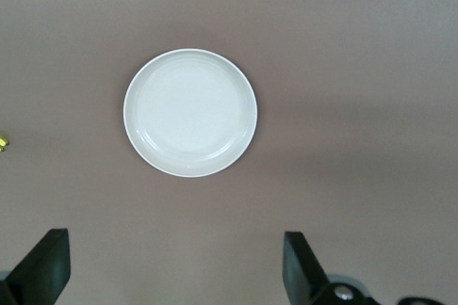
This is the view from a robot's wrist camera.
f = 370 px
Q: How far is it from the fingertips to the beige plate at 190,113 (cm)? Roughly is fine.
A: 40 cm
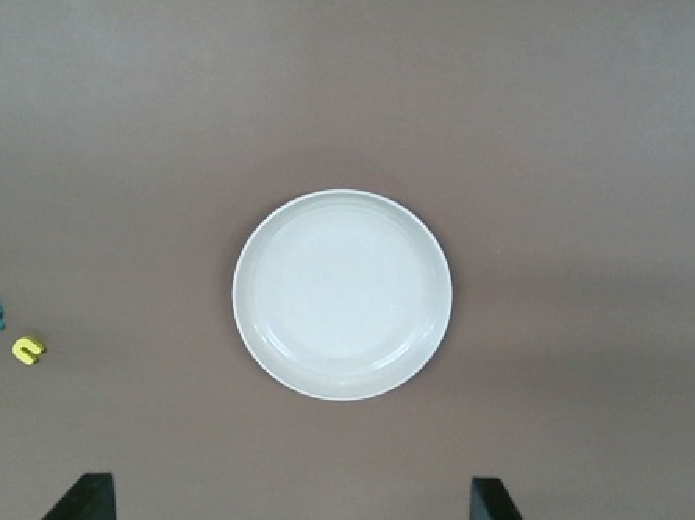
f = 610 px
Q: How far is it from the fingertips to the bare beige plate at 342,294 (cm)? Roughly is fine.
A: 41 cm
